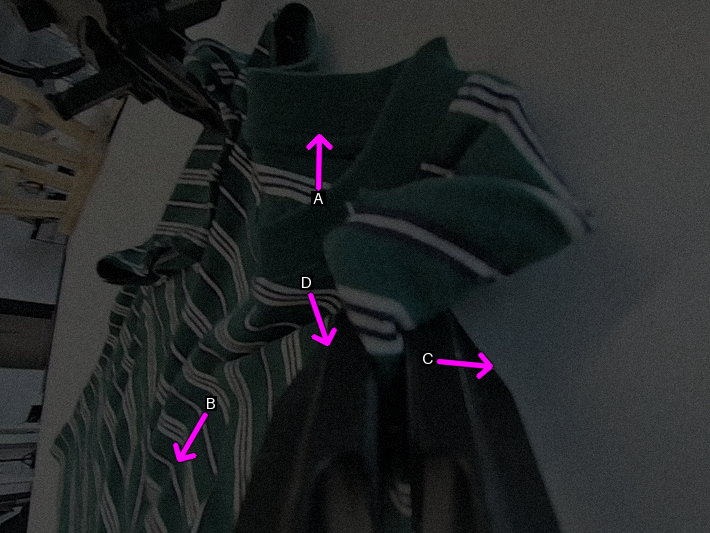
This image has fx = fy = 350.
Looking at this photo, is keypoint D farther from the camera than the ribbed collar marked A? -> No.
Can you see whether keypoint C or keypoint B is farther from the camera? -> keypoint B
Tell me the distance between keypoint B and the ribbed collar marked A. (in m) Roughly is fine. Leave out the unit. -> 0.17
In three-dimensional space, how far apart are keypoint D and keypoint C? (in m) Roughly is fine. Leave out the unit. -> 0.03
